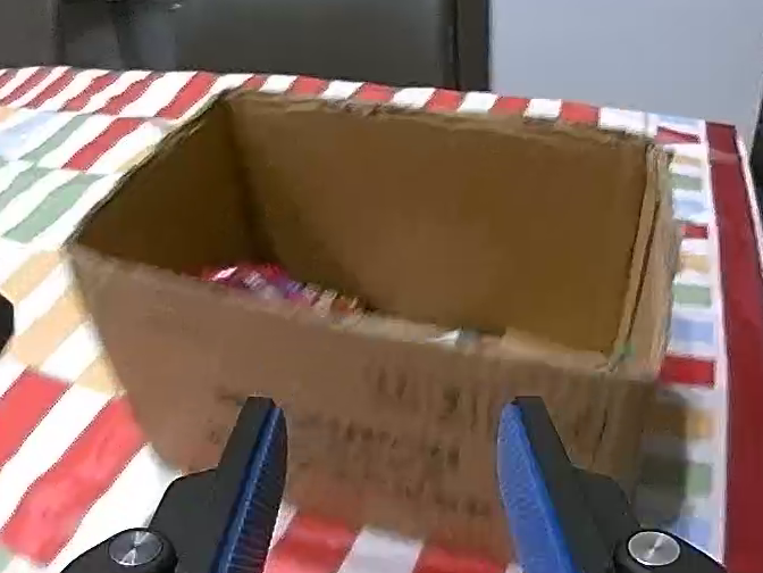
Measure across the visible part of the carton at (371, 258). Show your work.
True size ≈ 19.7 cm
Opposite edges: (335, 517), (393, 108)
Size in pixels = sqrt((393 - 335)^2 + (517 - 108)^2) = 413 px
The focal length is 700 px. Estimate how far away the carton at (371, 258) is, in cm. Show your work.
Depth = focal length * true size / size in pixels = 700 * 19.7 / 413 = 33.4 cm
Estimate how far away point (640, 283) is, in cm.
30.4
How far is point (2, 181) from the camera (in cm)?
61.4
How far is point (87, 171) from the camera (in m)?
0.62
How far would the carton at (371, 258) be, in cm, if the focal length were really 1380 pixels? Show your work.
Depth = focal length * true size / size in pixels = 1380 * 19.7 / 413 = 65.8 cm
